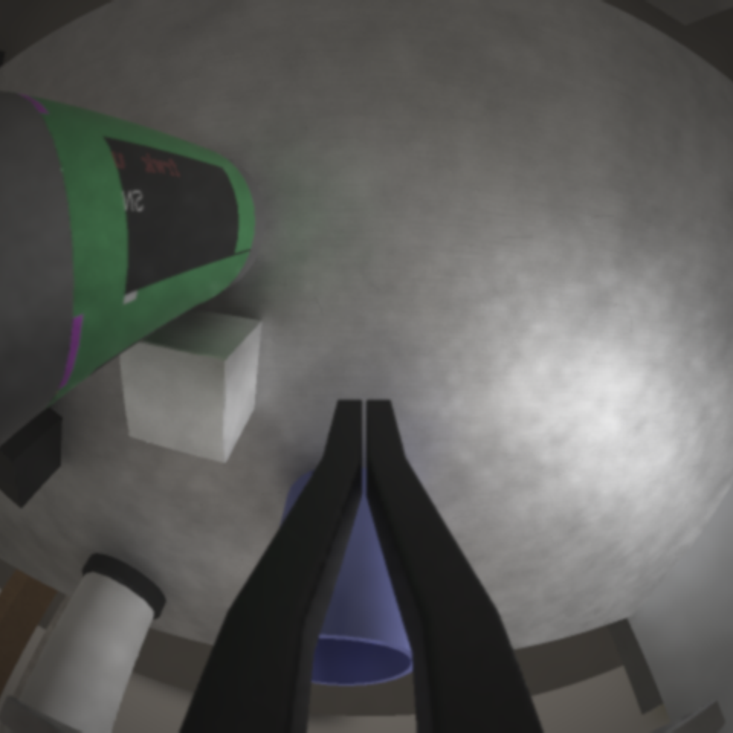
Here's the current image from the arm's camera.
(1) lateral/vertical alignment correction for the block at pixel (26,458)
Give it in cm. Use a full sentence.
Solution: To aim the arm at the block at pixel (26,458), jog it 20.3 cm left and 4.5 cm down.
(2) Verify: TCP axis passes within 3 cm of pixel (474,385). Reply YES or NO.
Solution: NO
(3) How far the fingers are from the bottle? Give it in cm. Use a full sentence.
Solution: Measured from the fingertips, the bottle is 10.4 cm away.
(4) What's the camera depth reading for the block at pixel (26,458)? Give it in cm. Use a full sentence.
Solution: The block at pixel (26,458) is at a depth of 14.5 cm.
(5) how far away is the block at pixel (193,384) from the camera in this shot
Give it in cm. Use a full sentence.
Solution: The range from the camera to the block at pixel (193,384) is 11.5 cm.
